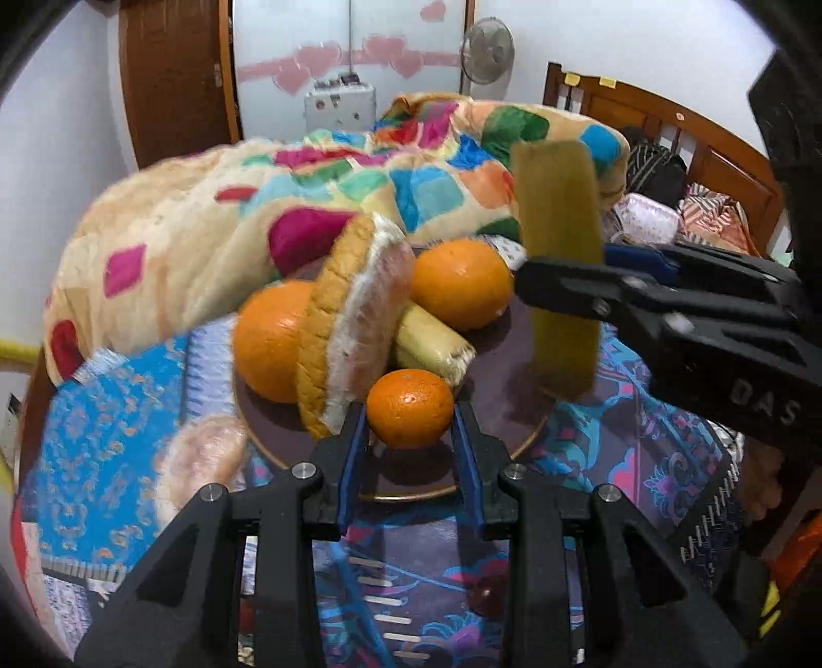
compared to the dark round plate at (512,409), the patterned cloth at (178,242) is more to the left in this shot.
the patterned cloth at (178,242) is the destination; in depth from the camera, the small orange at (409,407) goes farther
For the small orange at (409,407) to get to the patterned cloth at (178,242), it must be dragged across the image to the left.
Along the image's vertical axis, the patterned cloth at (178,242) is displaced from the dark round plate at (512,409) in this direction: up.
